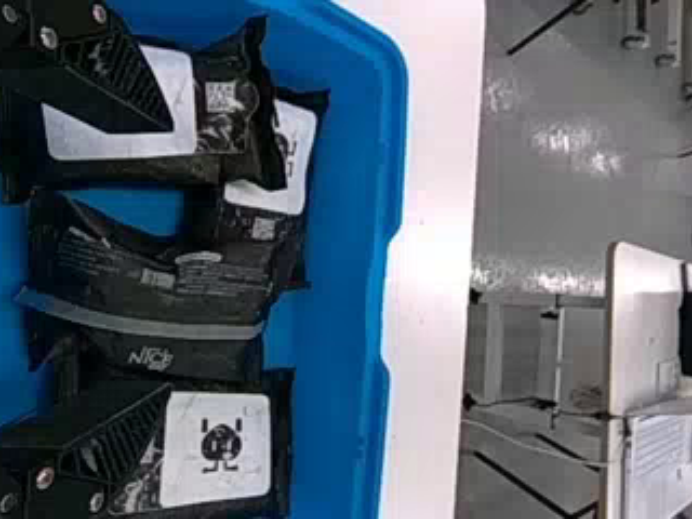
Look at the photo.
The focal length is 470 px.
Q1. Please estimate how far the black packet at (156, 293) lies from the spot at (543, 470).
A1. 239.4 centimetres.

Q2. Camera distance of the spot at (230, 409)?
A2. 26.7 centimetres.

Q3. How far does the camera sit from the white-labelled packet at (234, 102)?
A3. 23.0 centimetres.

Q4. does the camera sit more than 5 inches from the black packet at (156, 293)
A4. Yes.

